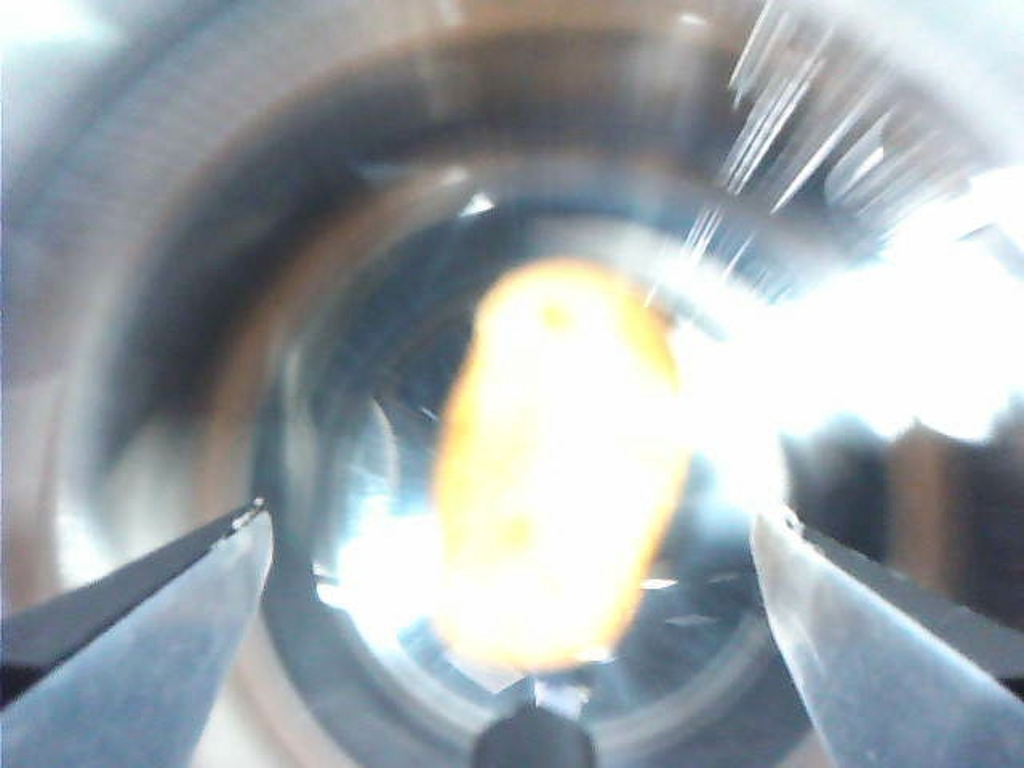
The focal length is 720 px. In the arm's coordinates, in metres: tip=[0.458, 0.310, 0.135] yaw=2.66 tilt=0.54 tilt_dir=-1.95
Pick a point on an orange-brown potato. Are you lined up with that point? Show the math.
Orange-brown potato: pixel (552, 482)
Spot straight below the gripper: (528, 518)
Offset right in the image: about 0.005 m
Offset up in the image: about 0.008 m
Image right, in the arm's axes = (cos(yaw), sin(yaw)) = (cos(2.66), sin(2.66)) = (-0.886, 0.463)
Image up, in the arm's axes = (-sin(yaw), cos(yaw)) = (-0.463, -0.886)
Move = offset right * image right + offset up * image up = 0.005 * (-0.886, 0.463) + 0.008 * (-0.463, -0.886) = (-0.008, -0.005) m
Target = tip + move = (0.458, 0.310) + (-0.008, -0.005) = (0.450, 0.305) m
Distance to move = sqrt((-0.008)^2 + (-0.005)^2) = 0.009 m
Lined up (within 0.02 m)? 0.009 < 0.02, so yes
